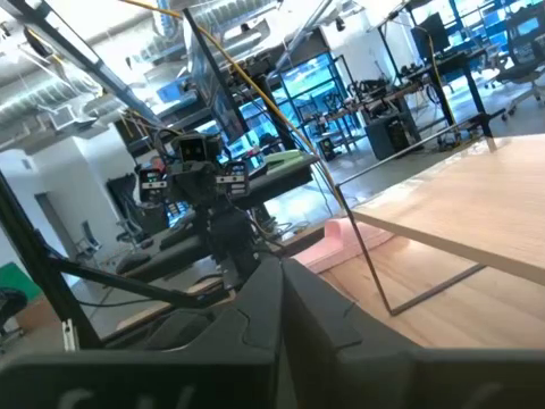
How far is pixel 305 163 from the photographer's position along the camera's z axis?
1077mm

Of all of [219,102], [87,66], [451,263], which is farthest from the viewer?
[87,66]

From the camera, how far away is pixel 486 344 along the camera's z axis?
0.360m

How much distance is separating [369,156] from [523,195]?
4.505m

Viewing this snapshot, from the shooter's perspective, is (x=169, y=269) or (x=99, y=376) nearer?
(x=99, y=376)

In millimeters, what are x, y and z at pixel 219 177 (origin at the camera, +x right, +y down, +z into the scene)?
(-87, -43, 597)

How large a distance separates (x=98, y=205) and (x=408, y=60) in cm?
417.4

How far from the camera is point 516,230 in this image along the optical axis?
0.819 feet

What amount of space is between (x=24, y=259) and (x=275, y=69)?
4347 millimetres

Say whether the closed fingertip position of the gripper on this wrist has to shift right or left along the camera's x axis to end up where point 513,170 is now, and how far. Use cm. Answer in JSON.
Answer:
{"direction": "right", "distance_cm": 21.4}

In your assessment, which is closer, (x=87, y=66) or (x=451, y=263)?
(x=451, y=263)

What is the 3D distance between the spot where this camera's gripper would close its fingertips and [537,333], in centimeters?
35.1

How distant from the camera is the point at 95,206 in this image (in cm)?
443.4

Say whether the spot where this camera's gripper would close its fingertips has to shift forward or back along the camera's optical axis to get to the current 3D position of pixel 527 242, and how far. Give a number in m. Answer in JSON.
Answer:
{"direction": "forward", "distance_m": 0.120}

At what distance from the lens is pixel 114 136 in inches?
176.44

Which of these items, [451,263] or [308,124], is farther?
[308,124]

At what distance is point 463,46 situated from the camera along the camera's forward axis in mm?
4222

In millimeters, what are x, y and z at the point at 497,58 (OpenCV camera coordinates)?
(2574, -1673, 4373)

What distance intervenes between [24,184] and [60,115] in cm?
93.4

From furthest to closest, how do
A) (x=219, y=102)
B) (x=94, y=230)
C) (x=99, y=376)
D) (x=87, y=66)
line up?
(x=94, y=230) > (x=87, y=66) > (x=219, y=102) > (x=99, y=376)

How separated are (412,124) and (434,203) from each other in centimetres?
455.3

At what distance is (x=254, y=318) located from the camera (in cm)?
6.8

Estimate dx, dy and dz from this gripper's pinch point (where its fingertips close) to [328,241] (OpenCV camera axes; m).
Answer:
(0.106, 0.053, 0.626)

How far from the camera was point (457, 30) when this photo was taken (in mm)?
4213

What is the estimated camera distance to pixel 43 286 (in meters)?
0.678

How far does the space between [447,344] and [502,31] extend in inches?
195.26

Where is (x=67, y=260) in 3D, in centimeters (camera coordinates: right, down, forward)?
(-40.8, 11.2, 70.6)
